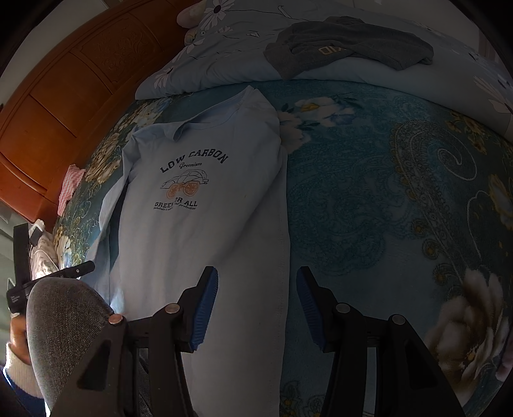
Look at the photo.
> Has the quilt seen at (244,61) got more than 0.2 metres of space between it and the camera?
yes
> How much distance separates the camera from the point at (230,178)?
About 0.249 metres.
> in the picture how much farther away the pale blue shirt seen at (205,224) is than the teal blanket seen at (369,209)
Depth difference is 0.061 metres.
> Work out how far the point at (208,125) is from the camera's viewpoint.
That's 0.329 metres.
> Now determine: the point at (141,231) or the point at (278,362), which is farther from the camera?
The point at (141,231) is the more distant one.
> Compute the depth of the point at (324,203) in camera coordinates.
That's 0.194 metres.
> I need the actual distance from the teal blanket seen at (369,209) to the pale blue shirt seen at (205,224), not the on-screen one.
0.184 metres or so.
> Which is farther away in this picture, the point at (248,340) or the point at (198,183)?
I think the point at (198,183).
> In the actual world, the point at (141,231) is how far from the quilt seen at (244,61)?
It comes to 0.414 metres.
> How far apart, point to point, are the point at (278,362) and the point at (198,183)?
0.241 metres or so.
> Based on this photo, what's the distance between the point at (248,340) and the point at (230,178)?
It's about 0.191 metres.
